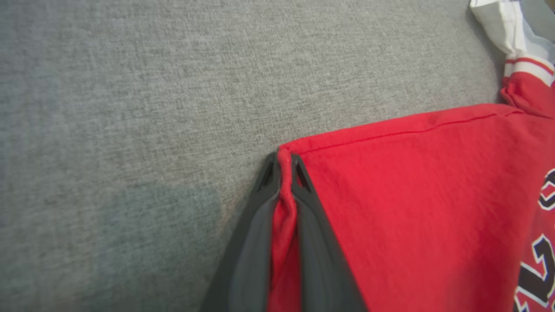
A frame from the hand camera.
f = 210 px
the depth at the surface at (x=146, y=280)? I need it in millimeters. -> 67 mm
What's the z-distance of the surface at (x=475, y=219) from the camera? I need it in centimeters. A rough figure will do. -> 11 cm
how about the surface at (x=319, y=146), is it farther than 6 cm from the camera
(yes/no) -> Yes
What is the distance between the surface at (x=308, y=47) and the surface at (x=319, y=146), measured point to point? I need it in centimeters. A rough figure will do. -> 5 cm
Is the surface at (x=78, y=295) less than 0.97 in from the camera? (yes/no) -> No
